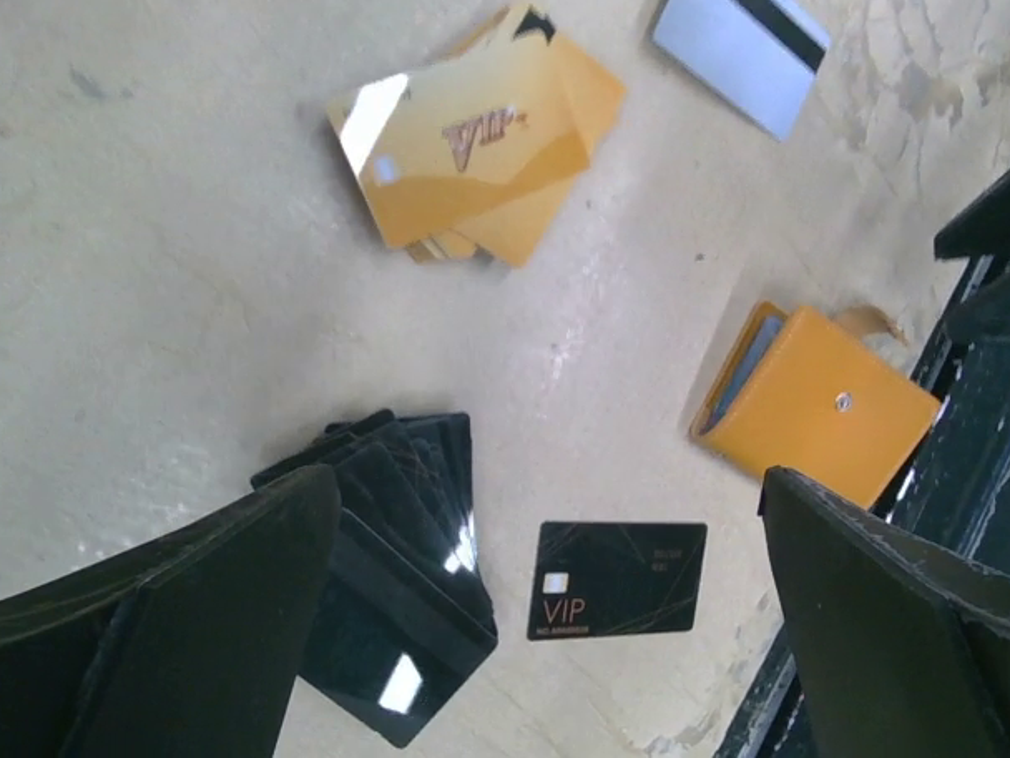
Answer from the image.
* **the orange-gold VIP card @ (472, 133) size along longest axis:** 10.8 centimetres.
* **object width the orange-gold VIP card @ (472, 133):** 7.0 centimetres.
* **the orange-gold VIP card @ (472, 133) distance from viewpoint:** 25.8 centimetres.
